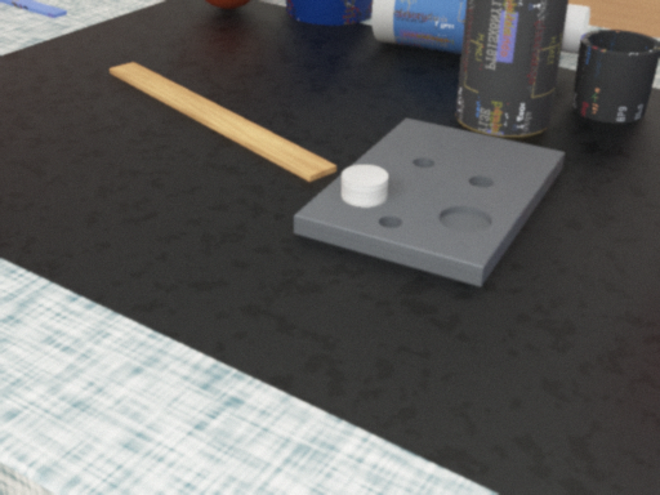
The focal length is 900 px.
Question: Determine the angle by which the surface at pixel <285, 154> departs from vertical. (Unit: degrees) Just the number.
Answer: 89

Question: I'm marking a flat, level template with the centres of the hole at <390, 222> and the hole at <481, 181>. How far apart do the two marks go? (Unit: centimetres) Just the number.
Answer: 6.1

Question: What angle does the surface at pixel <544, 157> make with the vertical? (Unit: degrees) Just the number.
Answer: 90

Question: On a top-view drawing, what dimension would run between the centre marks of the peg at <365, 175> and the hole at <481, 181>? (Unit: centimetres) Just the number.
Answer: 5.9

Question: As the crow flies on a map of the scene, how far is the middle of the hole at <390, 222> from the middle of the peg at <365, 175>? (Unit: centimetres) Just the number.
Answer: 2.7

